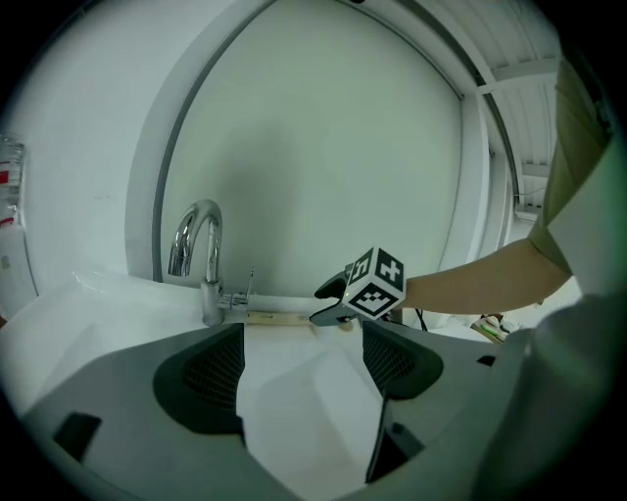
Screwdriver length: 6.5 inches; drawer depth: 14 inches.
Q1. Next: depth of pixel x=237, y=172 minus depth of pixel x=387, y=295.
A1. 0.193 m

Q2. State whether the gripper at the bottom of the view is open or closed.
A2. Open.

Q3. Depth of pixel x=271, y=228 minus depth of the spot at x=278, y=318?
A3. 0.103 m

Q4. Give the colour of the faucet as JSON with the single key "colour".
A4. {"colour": "silver"}

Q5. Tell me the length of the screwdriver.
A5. 6.5 inches

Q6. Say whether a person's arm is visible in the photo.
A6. Yes, it is.

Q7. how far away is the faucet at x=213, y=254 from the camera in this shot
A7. 0.240 m

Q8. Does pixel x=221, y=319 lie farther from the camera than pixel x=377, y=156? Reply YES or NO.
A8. NO

